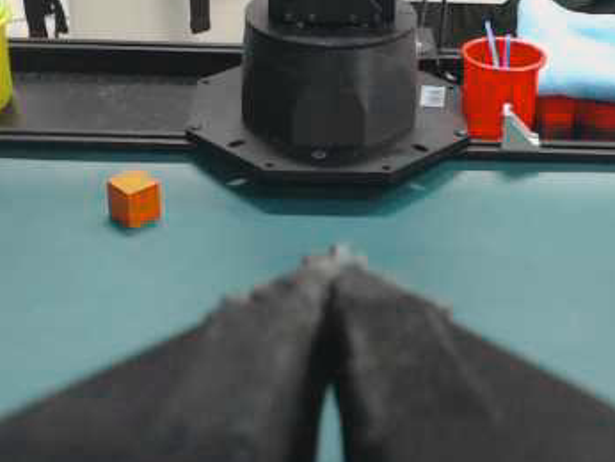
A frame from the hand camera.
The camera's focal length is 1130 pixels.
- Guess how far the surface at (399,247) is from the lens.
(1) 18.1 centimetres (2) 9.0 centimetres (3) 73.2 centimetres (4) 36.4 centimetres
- (3)
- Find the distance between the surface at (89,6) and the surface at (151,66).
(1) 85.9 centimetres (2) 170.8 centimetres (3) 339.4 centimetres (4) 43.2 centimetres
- (4)
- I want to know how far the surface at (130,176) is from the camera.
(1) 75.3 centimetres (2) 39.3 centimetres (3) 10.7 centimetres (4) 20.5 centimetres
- (1)
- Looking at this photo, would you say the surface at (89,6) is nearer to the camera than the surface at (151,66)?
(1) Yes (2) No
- (2)
